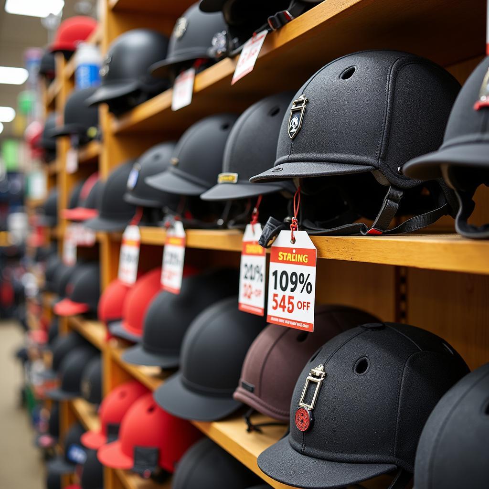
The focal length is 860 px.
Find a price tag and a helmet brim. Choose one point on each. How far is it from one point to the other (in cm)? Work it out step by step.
Price tag: at (292, 282), depth ≈ 111.1 cm
Helmet brim: at (309, 170), depth ≈ 102.8 cm
Gap in the image plane ≈ 13.9 cm
Depth gap = 111.1 − 102.8 = 8.3 cm
Total distance = √(gap in the image plane² + depth gap²) = √(13.9² + 8.3²) = 16.2 cm
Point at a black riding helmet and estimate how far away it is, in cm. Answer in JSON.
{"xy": [366, 140], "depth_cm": 101.5}
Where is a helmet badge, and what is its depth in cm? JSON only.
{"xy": [297, 116], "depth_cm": 108.4}
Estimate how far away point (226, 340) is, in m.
1.399
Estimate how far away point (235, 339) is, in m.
1.400
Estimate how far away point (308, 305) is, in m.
1.078
